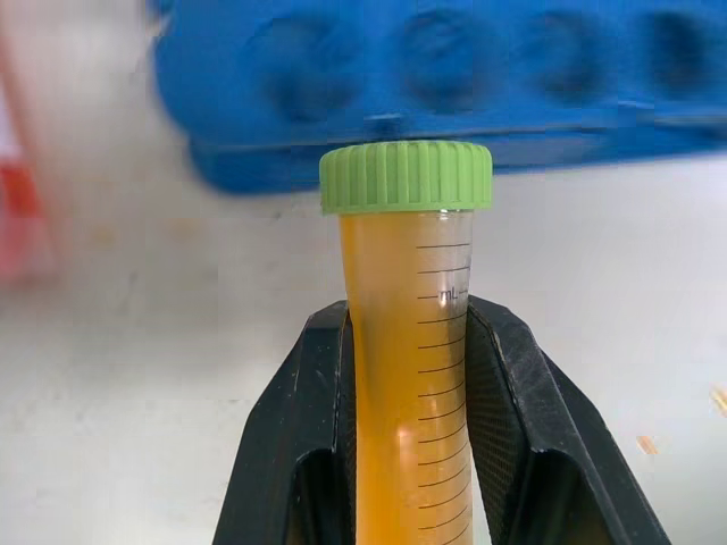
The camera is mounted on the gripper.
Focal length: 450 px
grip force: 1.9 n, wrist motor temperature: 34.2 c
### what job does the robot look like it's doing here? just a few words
handling a capped tube

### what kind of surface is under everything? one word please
table

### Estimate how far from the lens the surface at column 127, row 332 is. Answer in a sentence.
The surface at column 127, row 332 has a depth from the camera of 137 mm.

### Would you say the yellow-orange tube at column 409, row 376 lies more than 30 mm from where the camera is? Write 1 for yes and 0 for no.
1

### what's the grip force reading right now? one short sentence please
the grip force is 1.9 n.

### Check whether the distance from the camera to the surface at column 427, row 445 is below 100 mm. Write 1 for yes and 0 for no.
1

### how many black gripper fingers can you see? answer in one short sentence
there are two black gripper fingers.

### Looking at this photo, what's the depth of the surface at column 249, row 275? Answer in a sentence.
The distance from the camera to the surface at column 249, row 275 comes out to 144 mm.

